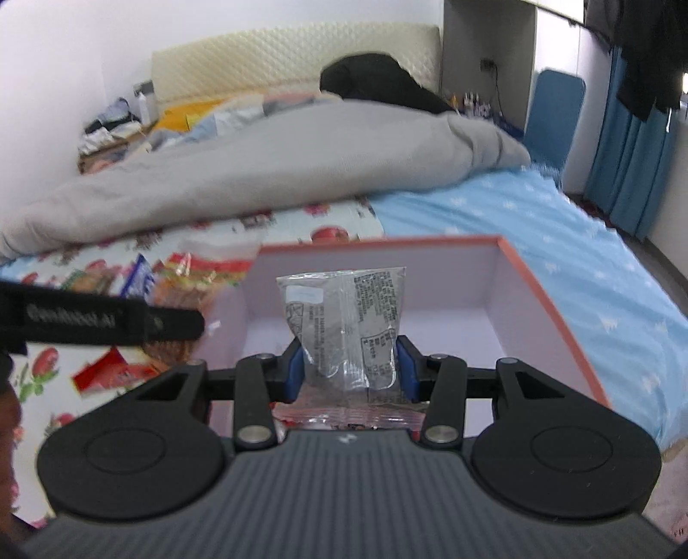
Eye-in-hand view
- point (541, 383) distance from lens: 7cm
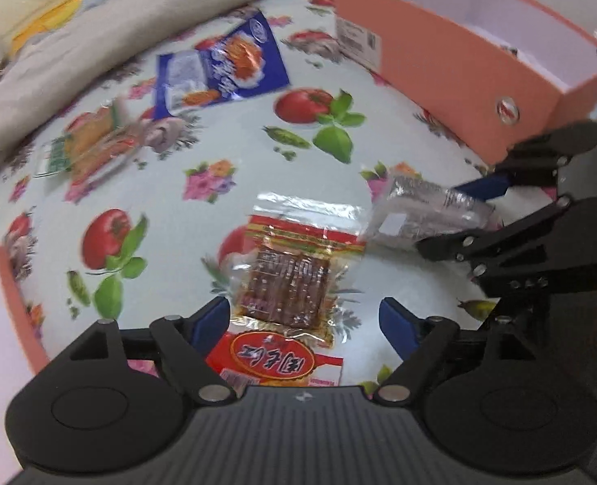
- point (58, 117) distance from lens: 39cm
